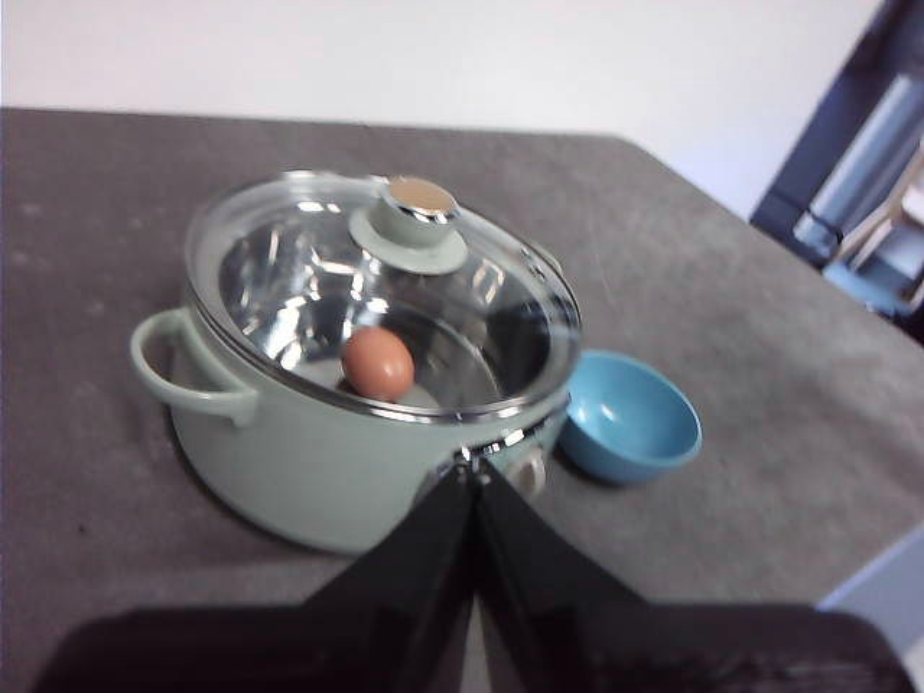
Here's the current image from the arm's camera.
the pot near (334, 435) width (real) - 22 cm
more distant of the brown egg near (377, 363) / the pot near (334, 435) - The brown egg
